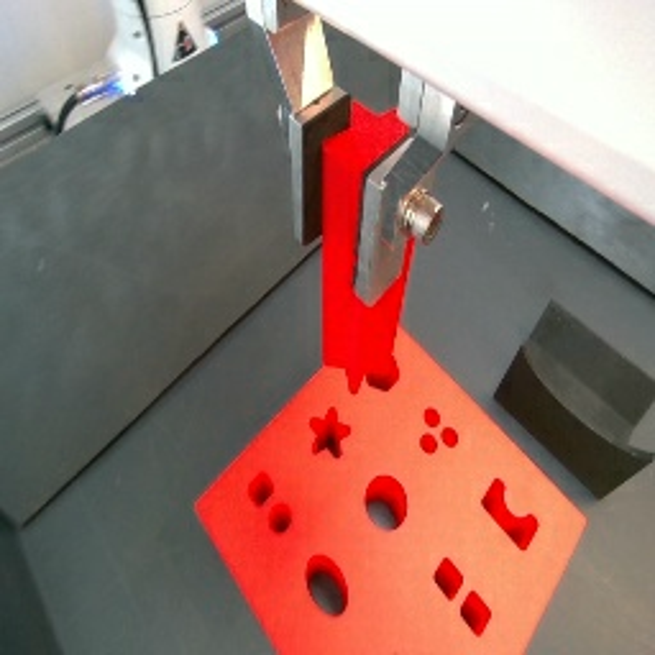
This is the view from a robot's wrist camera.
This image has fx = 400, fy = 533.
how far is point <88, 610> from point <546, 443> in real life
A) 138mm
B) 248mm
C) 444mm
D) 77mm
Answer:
C
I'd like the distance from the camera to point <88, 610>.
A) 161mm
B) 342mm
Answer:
B
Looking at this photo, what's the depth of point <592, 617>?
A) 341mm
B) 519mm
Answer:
A
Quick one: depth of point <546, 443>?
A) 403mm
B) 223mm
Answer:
A
